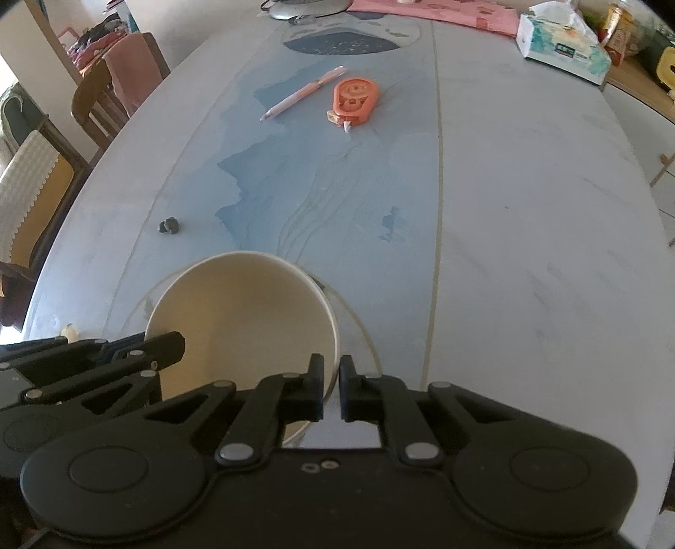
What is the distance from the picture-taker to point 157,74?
73.8cm

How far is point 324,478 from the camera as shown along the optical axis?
5.0 cm

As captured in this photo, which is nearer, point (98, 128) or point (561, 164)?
point (561, 164)

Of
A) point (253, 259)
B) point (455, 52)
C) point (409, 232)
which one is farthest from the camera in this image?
point (455, 52)

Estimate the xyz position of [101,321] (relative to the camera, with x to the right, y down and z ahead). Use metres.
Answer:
(-0.233, 0.034, 0.254)

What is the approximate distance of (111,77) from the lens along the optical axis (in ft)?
1.999

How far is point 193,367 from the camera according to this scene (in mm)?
168

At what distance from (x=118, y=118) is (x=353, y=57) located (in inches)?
30.22

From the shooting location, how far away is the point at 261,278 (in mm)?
167

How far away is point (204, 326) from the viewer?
0.566 ft

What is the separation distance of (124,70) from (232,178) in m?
0.839

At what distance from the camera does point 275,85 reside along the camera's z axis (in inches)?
13.89

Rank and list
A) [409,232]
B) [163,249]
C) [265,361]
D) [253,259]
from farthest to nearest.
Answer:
[163,249], [409,232], [265,361], [253,259]

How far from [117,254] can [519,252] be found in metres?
0.392

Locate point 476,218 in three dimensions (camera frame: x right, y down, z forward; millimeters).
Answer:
(125, -59, 245)

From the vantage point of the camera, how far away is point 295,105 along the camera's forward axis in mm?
327

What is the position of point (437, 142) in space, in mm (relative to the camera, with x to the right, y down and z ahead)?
(108, -146, 281)

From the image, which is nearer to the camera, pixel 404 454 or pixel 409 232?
pixel 404 454

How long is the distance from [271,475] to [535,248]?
26.7 cm

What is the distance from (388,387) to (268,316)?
101 millimetres

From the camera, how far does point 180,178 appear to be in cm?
30.7

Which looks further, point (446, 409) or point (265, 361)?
point (265, 361)

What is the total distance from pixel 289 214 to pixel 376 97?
179mm
